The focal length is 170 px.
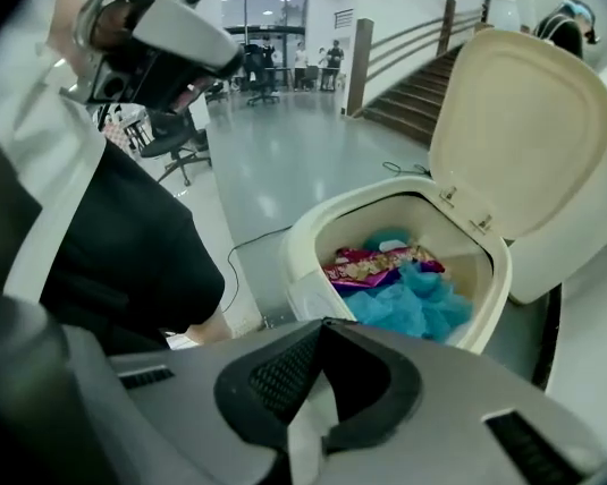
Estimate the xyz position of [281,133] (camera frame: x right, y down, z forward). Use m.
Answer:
(-0.235, -1.094, 1.535)

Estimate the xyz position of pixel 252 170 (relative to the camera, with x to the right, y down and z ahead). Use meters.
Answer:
(-0.356, -0.488, 1.101)

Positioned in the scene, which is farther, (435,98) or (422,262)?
(435,98)

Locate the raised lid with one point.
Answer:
(521,132)

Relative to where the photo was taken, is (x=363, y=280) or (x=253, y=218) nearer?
(x=363, y=280)

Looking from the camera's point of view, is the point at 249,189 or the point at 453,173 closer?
the point at 453,173

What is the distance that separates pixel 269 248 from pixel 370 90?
270.8 centimetres

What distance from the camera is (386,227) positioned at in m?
0.285

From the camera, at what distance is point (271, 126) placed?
1.689 metres

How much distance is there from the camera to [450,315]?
0.541 feet

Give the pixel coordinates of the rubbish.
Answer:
[399, 286]

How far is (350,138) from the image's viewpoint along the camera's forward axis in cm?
144.1

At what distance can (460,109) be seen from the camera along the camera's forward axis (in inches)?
5.12

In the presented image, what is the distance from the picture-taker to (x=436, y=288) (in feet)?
0.688

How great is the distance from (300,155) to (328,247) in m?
1.158

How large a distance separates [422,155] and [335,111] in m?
1.595

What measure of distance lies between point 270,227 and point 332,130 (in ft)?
4.706

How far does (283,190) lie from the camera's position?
94.5cm

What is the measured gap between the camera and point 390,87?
1.841 metres

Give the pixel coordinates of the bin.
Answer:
[298,254]
